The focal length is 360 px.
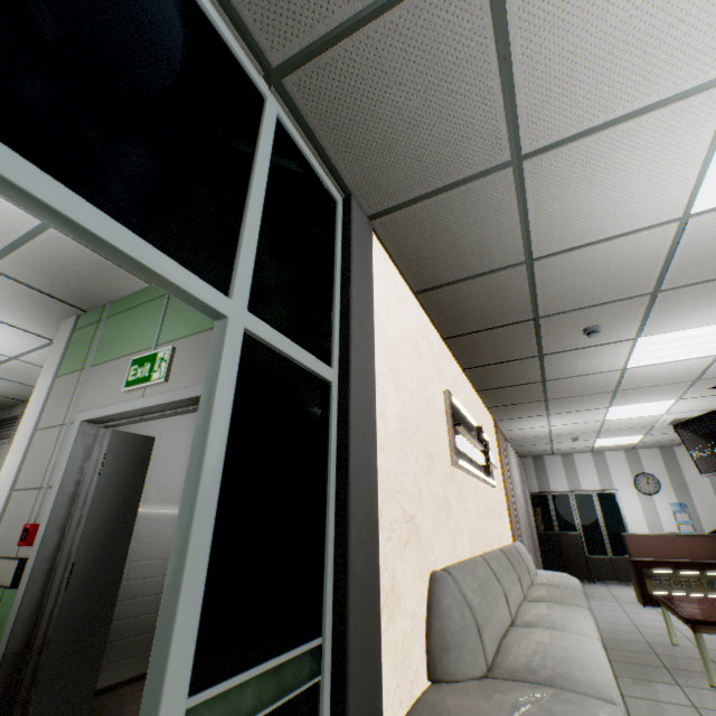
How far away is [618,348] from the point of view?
4348 millimetres

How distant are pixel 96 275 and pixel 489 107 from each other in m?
3.22

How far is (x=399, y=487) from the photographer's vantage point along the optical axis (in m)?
2.15

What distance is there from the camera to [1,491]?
2973 mm

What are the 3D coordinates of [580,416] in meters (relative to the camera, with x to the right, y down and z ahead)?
(4.39, 1.16, 7.08)

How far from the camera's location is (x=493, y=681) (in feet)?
5.99

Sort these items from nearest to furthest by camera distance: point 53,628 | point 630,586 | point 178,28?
point 178,28 → point 53,628 → point 630,586

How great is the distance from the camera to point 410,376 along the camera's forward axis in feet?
9.10

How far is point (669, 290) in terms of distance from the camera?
3.29 m

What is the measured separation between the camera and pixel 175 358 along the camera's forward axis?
2.60 metres

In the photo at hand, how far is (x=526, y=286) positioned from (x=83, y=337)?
4.18m

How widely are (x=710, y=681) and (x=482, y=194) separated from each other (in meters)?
4.81

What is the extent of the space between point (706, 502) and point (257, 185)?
1270cm

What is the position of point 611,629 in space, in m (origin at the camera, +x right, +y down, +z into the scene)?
(3.62, 3.87, 5.11)

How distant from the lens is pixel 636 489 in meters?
9.77

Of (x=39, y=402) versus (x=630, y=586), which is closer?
(x=39, y=402)

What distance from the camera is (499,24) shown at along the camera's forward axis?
1.54 metres

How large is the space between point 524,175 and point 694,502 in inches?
447

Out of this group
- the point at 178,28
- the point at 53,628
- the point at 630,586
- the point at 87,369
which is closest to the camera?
the point at 178,28

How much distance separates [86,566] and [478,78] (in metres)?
4.01

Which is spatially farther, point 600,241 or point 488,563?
point 488,563

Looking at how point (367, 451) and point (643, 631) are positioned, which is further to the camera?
point (643, 631)

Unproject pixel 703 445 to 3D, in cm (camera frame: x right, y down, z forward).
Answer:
(537, 137, 557)
